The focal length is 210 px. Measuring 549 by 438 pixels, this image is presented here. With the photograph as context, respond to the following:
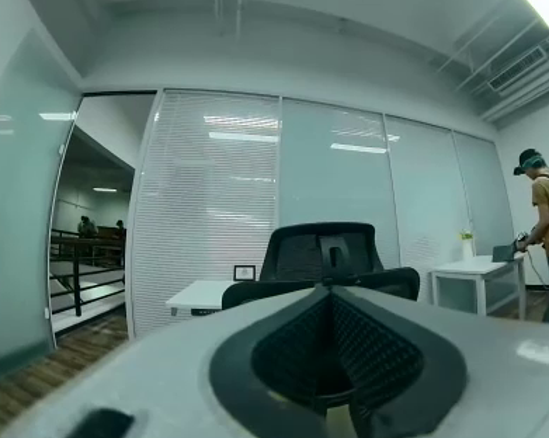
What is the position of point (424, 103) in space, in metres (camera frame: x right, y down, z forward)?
(1.761, -1.370, 1.876)

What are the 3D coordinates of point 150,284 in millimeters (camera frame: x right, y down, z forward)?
(-917, 492, 1514)

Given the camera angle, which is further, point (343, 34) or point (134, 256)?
point (343, 34)

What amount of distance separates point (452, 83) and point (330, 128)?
2338mm

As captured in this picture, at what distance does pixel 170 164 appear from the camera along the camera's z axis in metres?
1.603

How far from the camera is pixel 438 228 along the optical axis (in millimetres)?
1742

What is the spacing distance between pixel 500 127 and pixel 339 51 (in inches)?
112.57

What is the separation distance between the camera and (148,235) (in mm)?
1544

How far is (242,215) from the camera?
161.7cm

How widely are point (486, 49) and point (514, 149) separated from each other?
154.2 centimetres

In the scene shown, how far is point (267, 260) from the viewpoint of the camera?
0.586 meters

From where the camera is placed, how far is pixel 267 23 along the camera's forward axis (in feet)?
5.806

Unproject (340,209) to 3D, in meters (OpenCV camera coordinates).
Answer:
(0.538, -0.069, 1.681)

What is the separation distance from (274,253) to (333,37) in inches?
101.94

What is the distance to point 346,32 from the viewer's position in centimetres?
186.2

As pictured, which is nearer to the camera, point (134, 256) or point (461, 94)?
point (134, 256)

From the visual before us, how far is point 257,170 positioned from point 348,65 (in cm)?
156.6

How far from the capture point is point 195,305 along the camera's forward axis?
991 millimetres

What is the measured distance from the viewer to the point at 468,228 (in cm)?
177.4

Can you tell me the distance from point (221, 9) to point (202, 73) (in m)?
0.726

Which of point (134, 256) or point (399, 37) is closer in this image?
point (134, 256)
